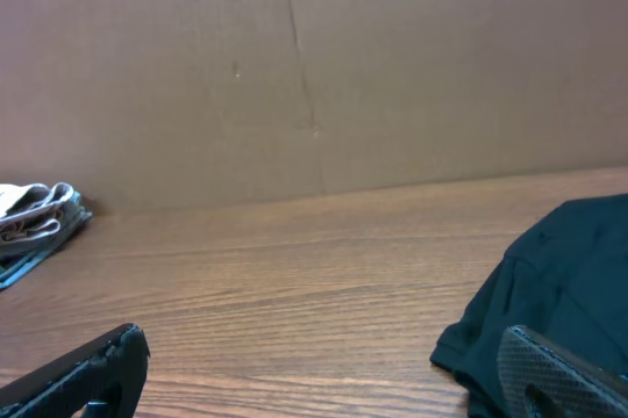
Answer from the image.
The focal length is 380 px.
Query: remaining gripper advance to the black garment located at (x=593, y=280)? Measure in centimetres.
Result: 19.2 centimeters
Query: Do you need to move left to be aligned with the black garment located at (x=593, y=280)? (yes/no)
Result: no
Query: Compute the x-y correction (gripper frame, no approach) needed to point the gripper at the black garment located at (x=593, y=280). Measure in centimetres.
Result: right by 22.8 centimeters / down by 11.6 centimeters
